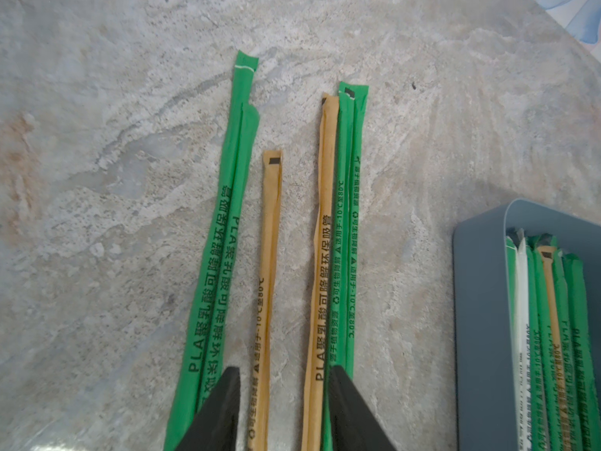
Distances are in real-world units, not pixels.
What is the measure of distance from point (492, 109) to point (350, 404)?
0.303 m

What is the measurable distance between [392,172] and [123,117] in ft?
0.579

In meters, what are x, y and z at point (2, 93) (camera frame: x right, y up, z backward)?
(-0.138, 0.057, -0.115)

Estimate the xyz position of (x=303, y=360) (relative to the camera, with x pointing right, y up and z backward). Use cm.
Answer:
(0.2, -7.3, -15.2)

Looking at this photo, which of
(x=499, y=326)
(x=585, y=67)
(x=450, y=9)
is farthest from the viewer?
(x=585, y=67)

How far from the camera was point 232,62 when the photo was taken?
16.4 centimetres

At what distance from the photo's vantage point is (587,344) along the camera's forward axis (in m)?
0.235

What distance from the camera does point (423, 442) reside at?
0.572 ft

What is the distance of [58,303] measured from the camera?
0.111 m

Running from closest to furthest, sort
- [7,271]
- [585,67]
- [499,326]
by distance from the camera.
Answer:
[7,271]
[499,326]
[585,67]

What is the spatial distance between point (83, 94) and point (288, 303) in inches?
5.88

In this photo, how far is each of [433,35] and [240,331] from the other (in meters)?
0.291

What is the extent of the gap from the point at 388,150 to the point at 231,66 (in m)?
0.124

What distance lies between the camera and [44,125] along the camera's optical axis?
0.391 ft

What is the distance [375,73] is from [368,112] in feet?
0.118

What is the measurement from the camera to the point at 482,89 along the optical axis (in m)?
0.268

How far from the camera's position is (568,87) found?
342 millimetres

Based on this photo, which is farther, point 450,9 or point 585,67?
point 585,67

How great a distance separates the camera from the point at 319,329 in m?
0.151

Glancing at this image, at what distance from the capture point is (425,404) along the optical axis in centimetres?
17.9

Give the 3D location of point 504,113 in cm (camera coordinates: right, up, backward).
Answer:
(20.5, 10.5, -27.7)

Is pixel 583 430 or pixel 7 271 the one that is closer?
pixel 7 271

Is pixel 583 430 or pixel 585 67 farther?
pixel 585 67
